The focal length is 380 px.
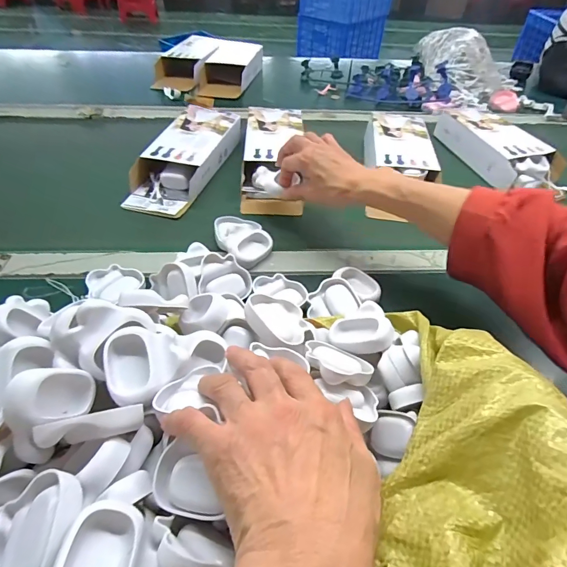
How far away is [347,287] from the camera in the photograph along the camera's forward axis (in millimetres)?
440

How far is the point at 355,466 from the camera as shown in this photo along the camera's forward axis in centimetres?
20.2

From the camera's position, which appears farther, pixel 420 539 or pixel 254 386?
pixel 254 386

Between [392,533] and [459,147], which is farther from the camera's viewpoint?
[459,147]

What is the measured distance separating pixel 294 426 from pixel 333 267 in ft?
0.99

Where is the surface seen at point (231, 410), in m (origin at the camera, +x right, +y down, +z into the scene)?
(-0.031, 0.076, 0.227)

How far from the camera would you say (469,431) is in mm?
207

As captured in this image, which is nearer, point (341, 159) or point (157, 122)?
point (341, 159)

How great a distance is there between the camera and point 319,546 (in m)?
0.16

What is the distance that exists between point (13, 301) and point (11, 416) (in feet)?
0.48

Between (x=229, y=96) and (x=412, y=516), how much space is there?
0.84 meters

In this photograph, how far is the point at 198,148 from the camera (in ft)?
1.92

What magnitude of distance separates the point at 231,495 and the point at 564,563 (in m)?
0.14

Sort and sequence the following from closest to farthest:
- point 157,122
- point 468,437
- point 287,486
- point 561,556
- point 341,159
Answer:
point 561,556 < point 287,486 < point 468,437 < point 341,159 < point 157,122

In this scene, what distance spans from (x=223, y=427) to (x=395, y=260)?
0.35 m

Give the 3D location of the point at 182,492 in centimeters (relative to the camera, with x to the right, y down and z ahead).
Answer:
(-6.1, 12.6, 22.8)

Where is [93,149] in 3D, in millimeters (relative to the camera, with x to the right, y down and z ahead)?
(-371, -261, 739)

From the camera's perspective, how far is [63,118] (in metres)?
0.73

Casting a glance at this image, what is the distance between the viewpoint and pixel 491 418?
20.5 cm

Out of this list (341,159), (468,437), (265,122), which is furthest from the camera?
(265,122)

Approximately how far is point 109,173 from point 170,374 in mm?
604

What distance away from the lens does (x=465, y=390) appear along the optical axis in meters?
0.24

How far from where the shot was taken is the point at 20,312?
34.2cm
